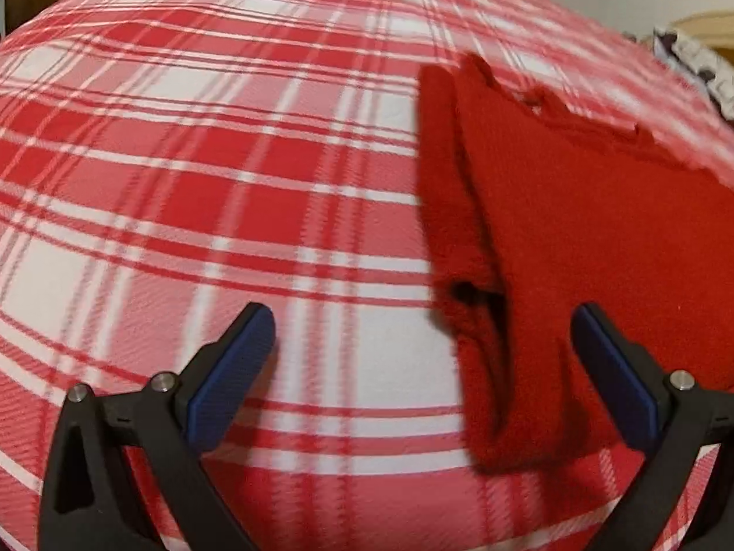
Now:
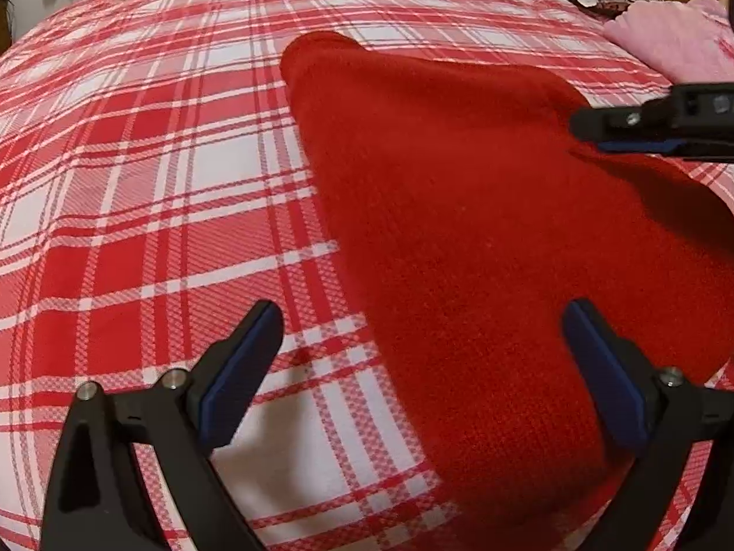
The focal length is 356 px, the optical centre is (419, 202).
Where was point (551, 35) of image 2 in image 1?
[709, 138]
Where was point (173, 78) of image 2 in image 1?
[502, 65]
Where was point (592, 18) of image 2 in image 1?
[729, 129]
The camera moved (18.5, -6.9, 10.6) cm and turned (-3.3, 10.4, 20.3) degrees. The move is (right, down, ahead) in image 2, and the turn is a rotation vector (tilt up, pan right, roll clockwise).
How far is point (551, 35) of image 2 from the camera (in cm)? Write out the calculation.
Same point in image 1: (709, 138)
Lens distortion: too large to triangulate
Estimated depth ≈ 51.0 cm
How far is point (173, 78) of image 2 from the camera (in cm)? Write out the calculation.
Same point in image 1: (502, 65)
Lens distortion: too large to triangulate
Estimated depth ≈ 24.8 cm
